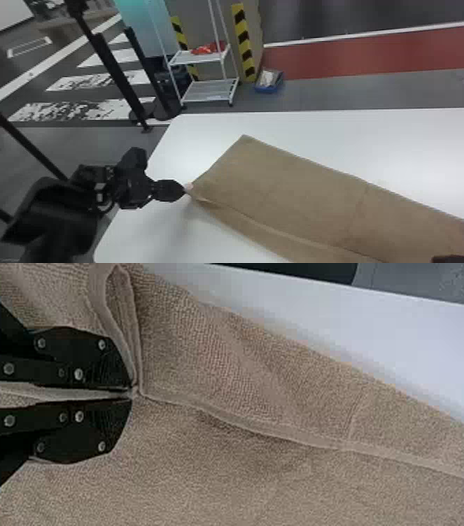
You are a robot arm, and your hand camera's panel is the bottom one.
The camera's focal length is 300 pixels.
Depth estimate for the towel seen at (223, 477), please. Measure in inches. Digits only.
9.7
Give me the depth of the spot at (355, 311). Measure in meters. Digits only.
0.224
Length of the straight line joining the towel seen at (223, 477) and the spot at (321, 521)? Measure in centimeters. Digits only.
10.6
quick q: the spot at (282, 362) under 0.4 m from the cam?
Yes
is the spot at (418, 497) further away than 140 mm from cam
Yes
